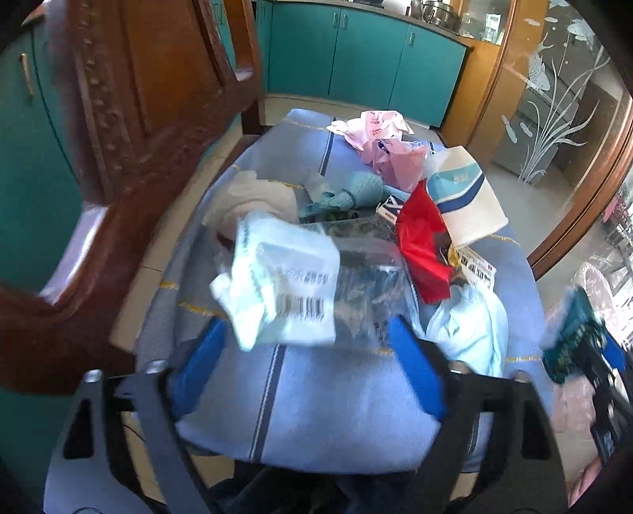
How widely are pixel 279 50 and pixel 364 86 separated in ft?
1.999

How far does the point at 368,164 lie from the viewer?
291 millimetres

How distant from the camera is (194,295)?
173 millimetres

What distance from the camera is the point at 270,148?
28.9 cm

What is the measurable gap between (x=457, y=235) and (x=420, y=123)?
1.709 meters

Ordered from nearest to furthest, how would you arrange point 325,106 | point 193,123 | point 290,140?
point 193,123
point 290,140
point 325,106

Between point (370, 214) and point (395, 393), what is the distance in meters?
0.152

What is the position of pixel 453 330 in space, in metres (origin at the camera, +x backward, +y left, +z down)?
(-0.132, -0.096, 0.050)

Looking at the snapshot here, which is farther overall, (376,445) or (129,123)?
(376,445)

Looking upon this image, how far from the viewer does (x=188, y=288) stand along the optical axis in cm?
17.5

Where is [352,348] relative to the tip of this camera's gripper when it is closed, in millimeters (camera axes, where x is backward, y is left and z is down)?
(-30, -33, 31)

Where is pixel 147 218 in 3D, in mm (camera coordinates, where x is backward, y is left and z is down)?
(-125, 98, -22)

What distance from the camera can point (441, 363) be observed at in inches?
2.77

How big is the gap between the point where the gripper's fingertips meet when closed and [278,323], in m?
0.025

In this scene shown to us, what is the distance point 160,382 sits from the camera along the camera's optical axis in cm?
6.1

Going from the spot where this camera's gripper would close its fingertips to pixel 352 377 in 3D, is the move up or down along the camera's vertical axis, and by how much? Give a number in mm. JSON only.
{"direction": "down", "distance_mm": 49}

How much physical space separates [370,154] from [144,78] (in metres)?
0.239

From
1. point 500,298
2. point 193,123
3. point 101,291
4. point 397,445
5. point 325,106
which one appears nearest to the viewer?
point 101,291

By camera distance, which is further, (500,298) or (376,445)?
(500,298)

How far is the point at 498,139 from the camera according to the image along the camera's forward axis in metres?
0.795

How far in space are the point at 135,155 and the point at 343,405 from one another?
203 millimetres

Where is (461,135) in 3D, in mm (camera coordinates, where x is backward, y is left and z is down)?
(-1139, -952, -730)

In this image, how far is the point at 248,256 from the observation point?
0.117 m

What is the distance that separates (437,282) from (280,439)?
0.462 ft

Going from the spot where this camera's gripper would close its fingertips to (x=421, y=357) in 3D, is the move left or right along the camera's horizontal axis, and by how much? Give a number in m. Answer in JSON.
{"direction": "right", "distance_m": 0.043}

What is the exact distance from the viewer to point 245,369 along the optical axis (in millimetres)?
147

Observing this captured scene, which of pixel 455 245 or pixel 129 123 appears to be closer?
pixel 129 123
